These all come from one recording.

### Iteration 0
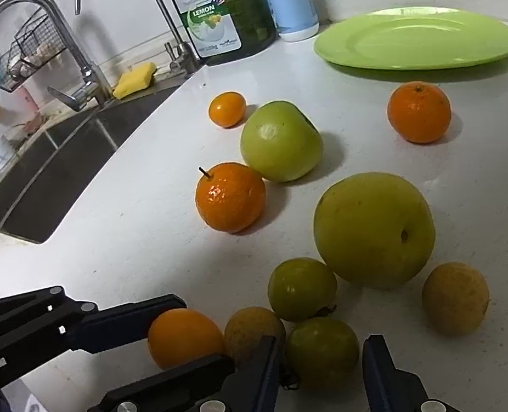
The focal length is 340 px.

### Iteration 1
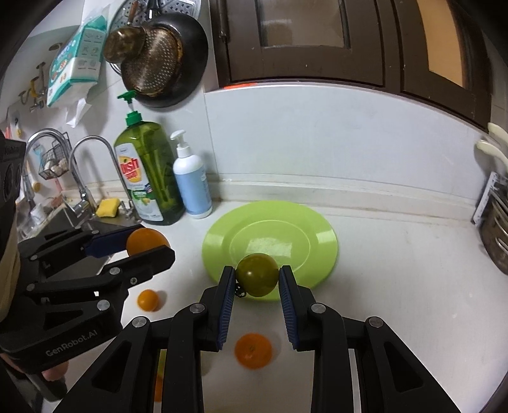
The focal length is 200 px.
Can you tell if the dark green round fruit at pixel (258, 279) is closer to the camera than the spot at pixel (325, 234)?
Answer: Yes
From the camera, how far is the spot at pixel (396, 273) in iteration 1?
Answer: About 25.2 cm
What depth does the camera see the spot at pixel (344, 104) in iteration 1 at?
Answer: About 28.5 cm
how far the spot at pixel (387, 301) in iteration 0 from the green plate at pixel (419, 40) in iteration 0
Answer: About 31.9 cm
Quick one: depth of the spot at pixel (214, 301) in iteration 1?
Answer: About 8.4 cm
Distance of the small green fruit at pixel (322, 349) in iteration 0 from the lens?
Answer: About 10.8 cm
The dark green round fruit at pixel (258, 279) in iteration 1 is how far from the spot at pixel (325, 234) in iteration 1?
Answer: About 23.3 cm
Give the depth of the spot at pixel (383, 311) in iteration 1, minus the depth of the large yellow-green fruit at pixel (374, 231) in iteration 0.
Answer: 9.4 cm
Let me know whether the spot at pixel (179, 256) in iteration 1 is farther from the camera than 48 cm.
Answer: No
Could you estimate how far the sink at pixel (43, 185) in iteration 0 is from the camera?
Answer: About 61.1 cm
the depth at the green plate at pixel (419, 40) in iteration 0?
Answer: About 31.7 cm
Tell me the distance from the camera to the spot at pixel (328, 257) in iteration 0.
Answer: About 13.1 cm
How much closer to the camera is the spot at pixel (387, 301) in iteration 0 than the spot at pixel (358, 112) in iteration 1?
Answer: 15.1 cm
